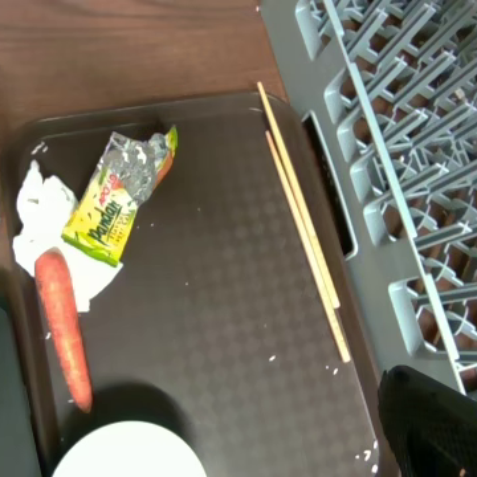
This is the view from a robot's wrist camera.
1. Sorting the image centre and the carrot by x ascending, which comes first, the centre or the object? Answer in JSON.
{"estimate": "the object"}
2. As a diptych made by cutting this image in two, which panel shows the carrot, left or right? Answer in JSON.
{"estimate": "left"}
